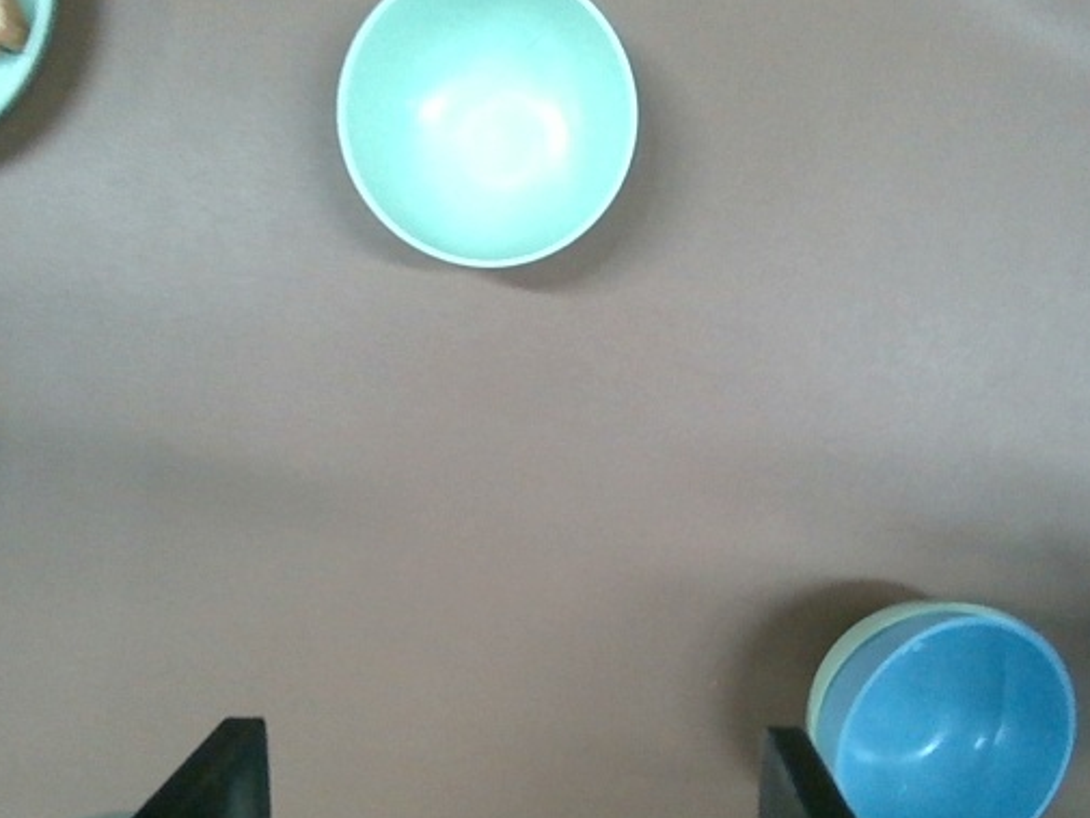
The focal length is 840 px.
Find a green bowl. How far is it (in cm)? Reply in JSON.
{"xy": [486, 104], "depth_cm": 42.1}
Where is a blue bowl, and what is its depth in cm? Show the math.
Position in the image: (942, 730)
Endpoints: (833, 676), (1063, 772)
Apparent size = √((1063 - 833)² + (772 - 676)²) = 249 px
Physical size ≈ 12.3 cm
Depth = focal length × physical size / apparent size = 840 × 12.3 / 249 = 41.5 cm
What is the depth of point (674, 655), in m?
0.47
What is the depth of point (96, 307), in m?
0.44
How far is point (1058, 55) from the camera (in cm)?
42.9
